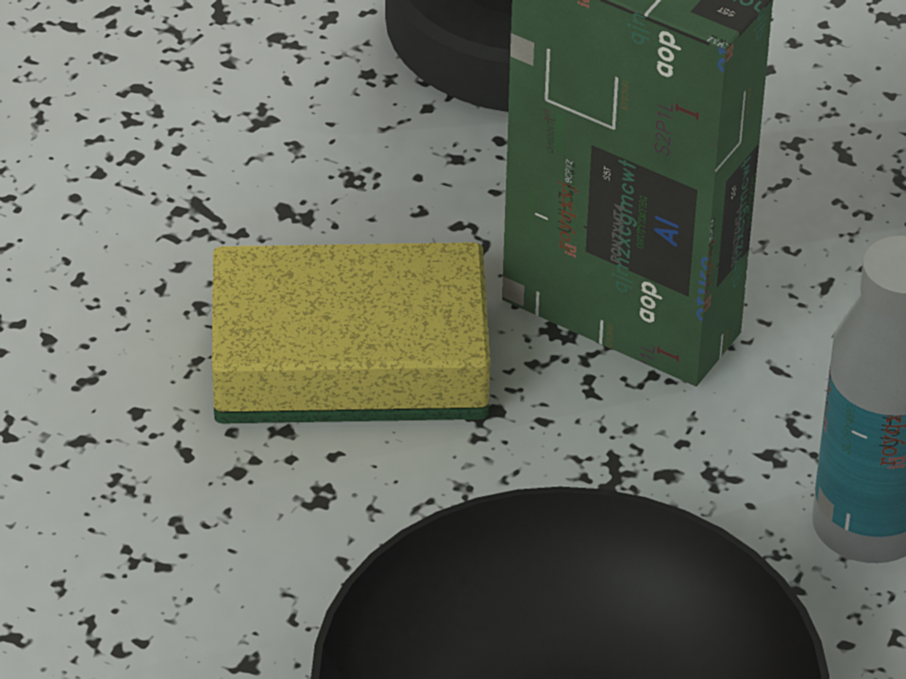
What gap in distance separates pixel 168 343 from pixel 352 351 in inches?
3.48

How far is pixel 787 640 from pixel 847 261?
24.0cm

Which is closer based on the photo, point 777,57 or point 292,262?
point 292,262

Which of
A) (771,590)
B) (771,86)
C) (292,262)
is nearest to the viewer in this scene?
(771,590)

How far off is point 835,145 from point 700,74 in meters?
0.23

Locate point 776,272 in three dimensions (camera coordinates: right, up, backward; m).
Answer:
(0.132, 0.028, -1.588)

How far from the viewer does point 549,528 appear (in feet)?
4.74

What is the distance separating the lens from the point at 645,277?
4.975 feet

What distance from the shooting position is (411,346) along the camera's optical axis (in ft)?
4.95

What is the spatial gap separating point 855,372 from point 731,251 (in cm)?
11.6

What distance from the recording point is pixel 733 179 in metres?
1.48

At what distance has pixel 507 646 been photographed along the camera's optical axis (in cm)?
143.7

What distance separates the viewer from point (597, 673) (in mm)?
1430

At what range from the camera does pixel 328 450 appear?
1513 millimetres

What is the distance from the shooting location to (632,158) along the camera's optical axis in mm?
1478

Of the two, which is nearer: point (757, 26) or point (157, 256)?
point (757, 26)

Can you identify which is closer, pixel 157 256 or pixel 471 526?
pixel 471 526

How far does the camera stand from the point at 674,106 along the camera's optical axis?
1448 mm

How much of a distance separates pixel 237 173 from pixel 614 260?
19.1 centimetres

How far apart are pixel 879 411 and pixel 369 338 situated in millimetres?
212

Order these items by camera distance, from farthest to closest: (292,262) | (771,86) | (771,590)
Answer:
(771,86) > (292,262) > (771,590)

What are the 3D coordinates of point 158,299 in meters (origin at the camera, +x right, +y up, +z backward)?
(-0.120, 0.016, -1.571)

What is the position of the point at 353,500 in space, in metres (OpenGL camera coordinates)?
(-0.038, -0.062, -1.495)
